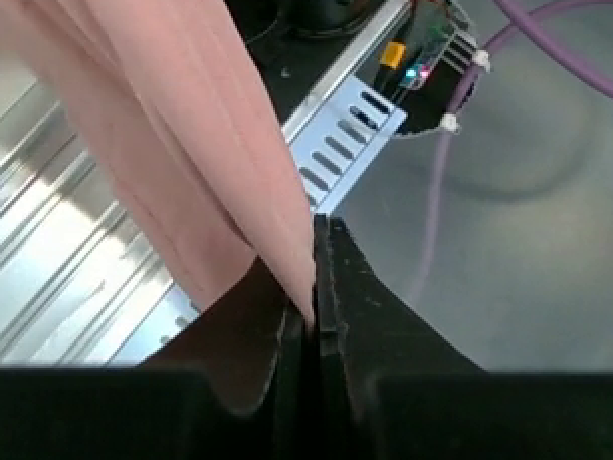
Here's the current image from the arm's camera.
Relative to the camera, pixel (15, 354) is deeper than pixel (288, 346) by 29.3 cm.
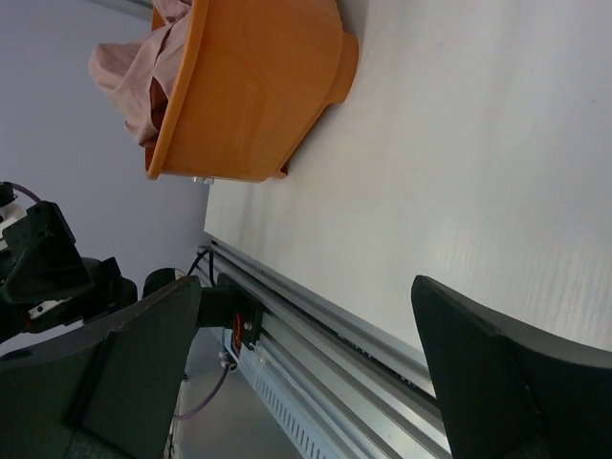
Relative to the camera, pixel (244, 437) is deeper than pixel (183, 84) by 24.1 cm.
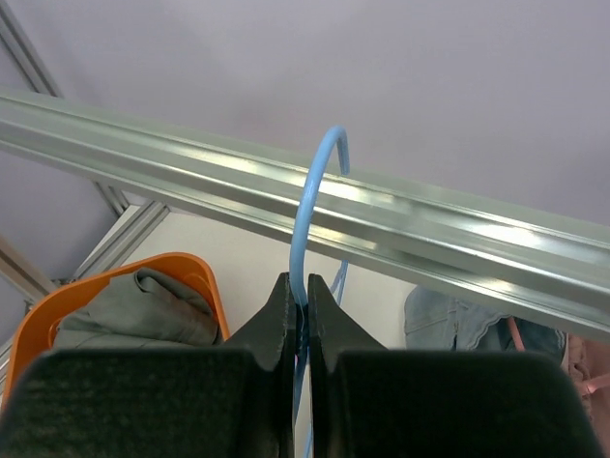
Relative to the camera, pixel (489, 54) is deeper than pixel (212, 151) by 24.9 cm.
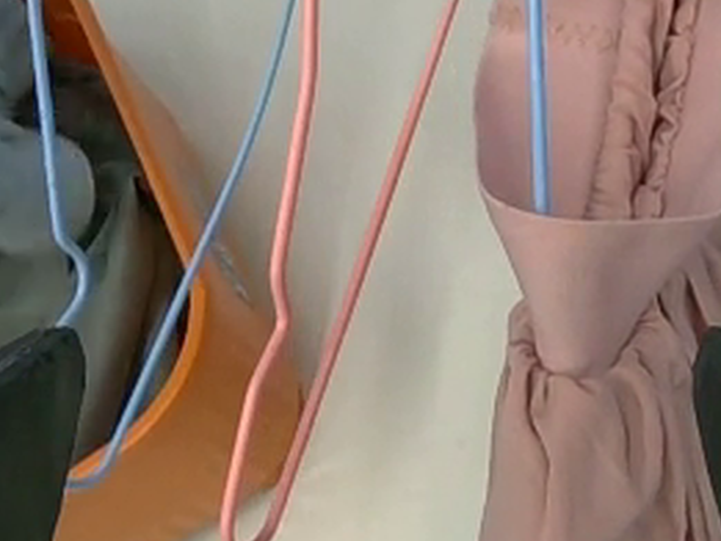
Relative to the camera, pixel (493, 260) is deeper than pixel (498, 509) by 40.8 cm.
